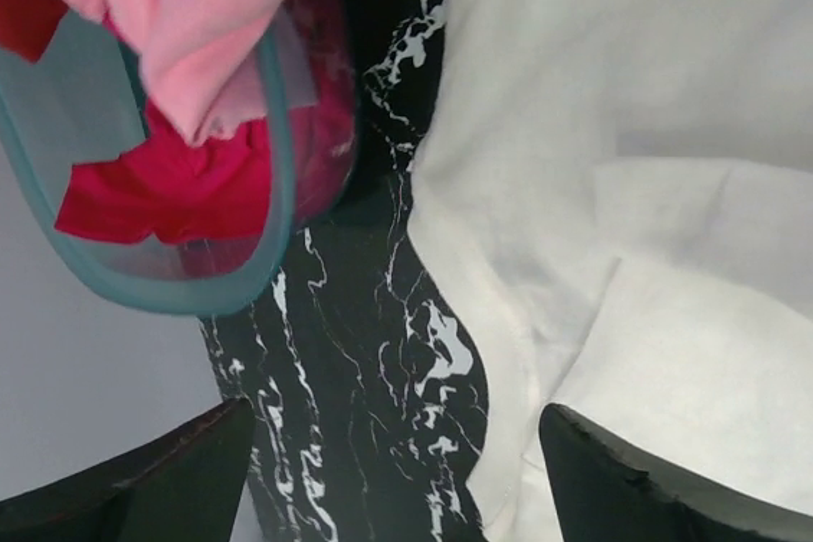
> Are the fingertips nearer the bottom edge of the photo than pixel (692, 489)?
no
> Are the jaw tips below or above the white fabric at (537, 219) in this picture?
below
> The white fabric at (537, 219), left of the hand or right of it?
right
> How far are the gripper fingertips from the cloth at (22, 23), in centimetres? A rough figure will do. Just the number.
24
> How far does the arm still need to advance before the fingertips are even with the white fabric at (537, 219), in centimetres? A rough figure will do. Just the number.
9
